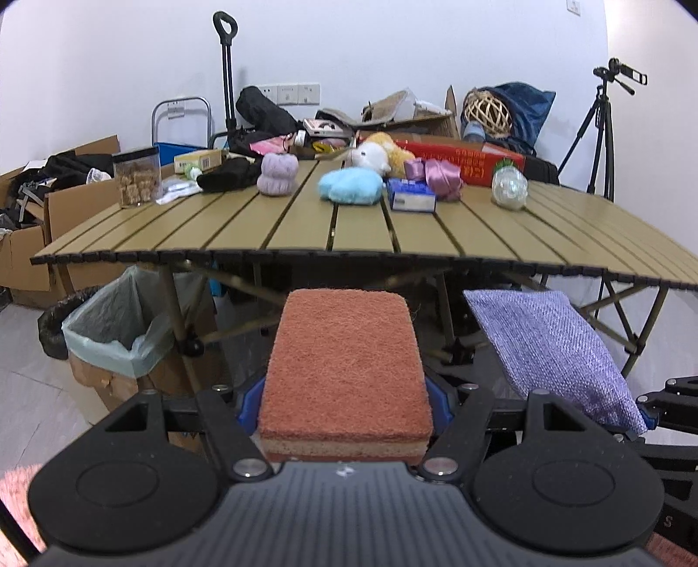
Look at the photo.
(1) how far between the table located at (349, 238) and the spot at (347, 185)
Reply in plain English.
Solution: Estimated: 115 mm.
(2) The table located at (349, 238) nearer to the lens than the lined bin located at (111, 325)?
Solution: yes
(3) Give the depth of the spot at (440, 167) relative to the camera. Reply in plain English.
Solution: 410 mm, roughly.
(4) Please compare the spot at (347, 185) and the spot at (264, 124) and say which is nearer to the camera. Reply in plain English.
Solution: The spot at (347, 185), by the look of it.
